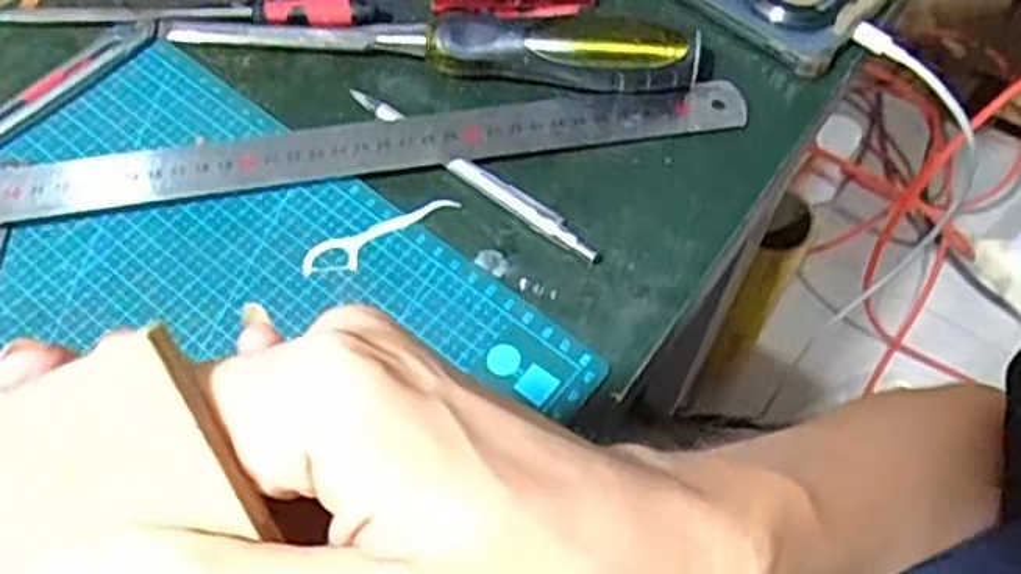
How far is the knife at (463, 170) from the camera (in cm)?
40.7
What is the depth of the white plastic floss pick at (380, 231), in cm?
39.3
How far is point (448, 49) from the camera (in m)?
0.414
